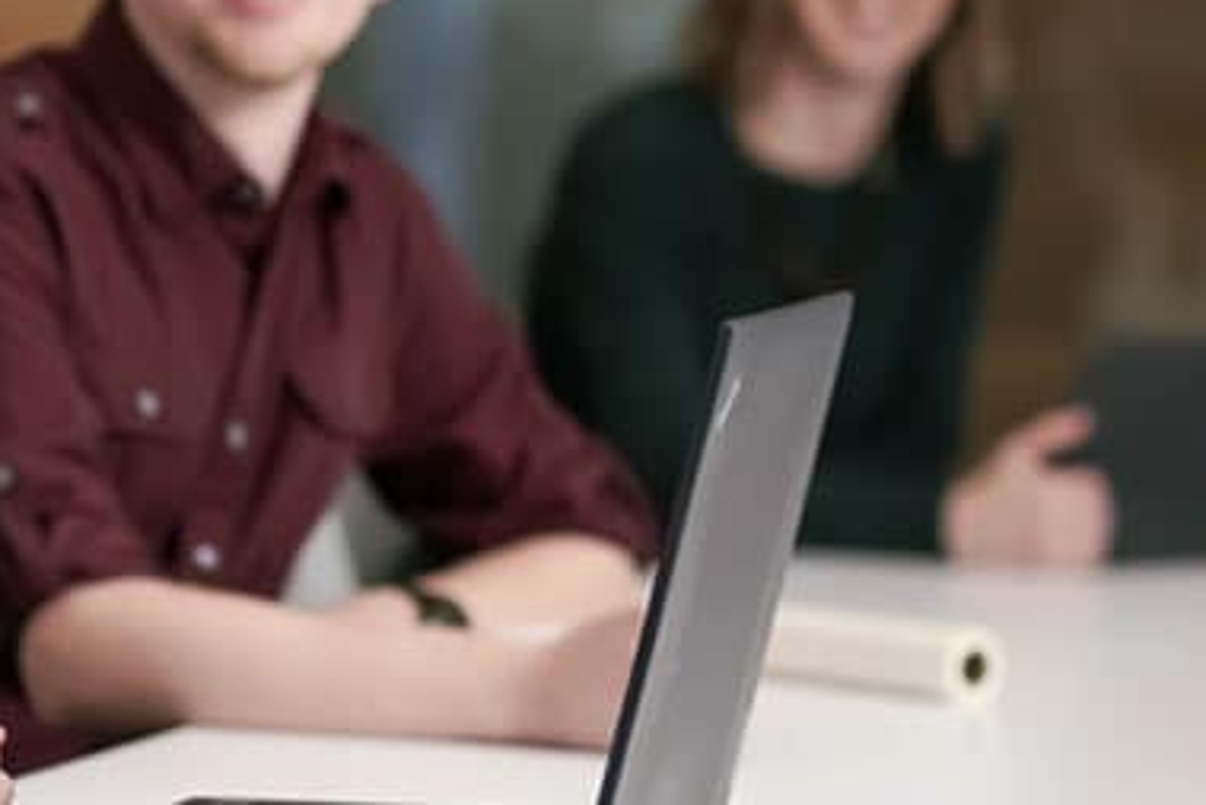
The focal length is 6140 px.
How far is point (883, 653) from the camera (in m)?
2.810
